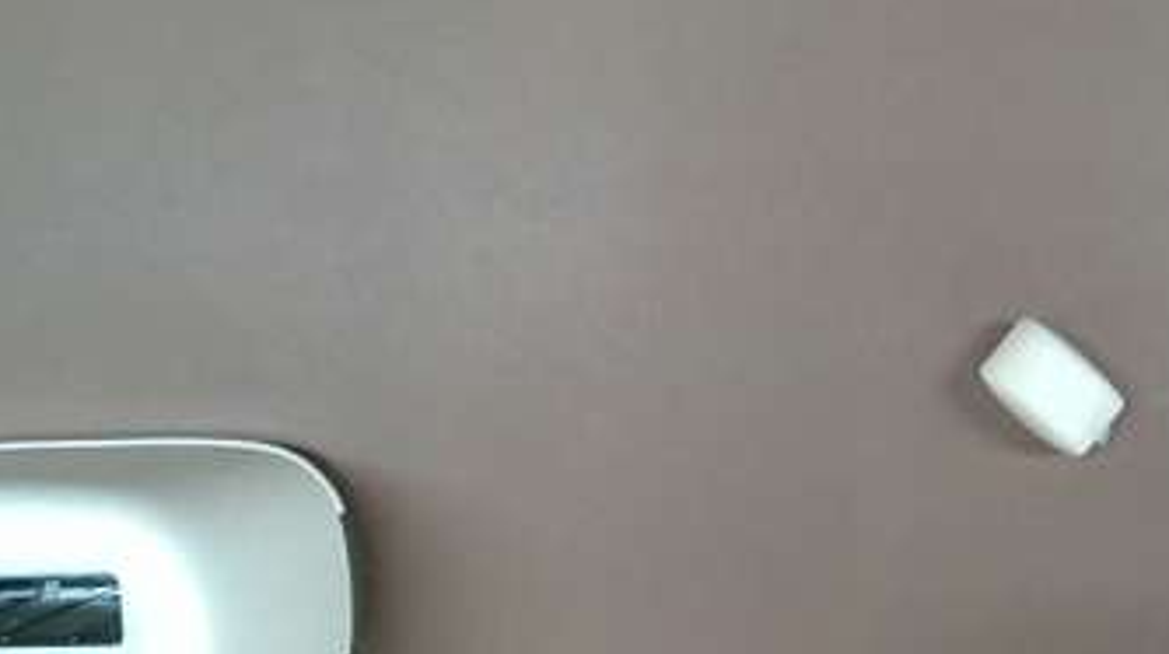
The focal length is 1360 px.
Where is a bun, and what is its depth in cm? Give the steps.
Location: (1058, 382)
Endpoints: (1002, 339), (1104, 440)
Size in pixels = √((1104 − 1002)² + (440 − 339)²) = 144 px
True size ≈ 6.3 cm
Depth = focal length × true size ÷ size in pixels = 1360 × 6.3 ÷ 144 = 59.5 cm
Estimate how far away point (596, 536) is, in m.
0.63
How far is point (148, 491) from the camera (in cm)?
50.4
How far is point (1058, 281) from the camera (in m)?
0.62
